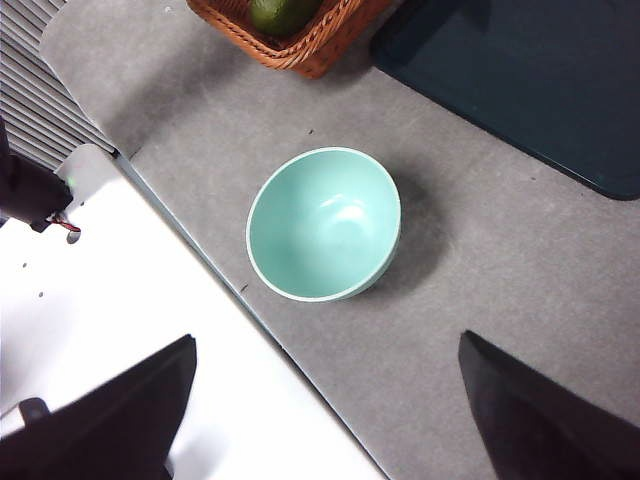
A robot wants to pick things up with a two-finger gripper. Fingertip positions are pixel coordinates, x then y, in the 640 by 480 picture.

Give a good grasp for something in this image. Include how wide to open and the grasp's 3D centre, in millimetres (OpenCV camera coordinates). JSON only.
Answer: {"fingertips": [[267, 296], [316, 248]], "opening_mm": 53, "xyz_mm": [-28, 26, 346]}

